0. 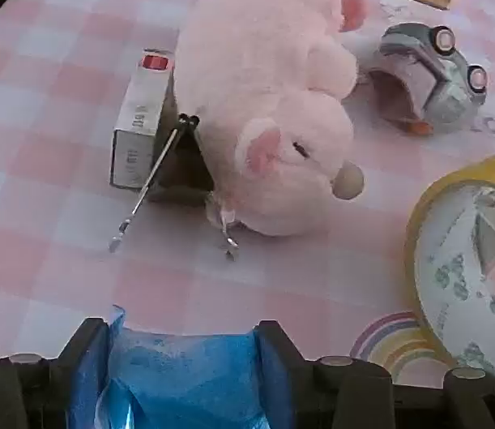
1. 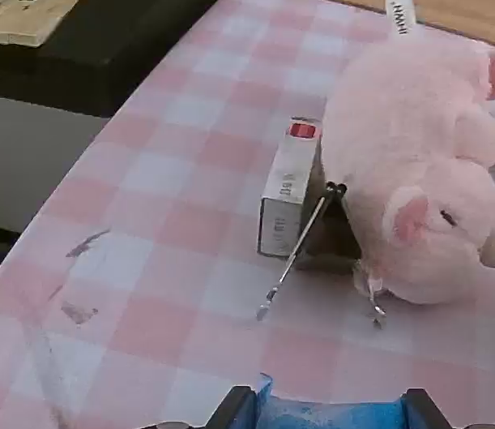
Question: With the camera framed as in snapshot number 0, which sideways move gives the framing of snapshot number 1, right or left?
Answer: Left

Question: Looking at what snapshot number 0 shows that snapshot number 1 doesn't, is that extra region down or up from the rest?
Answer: Down

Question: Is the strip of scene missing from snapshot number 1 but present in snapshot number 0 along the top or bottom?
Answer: Bottom

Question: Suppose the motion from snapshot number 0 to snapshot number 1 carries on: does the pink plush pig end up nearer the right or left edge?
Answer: Right

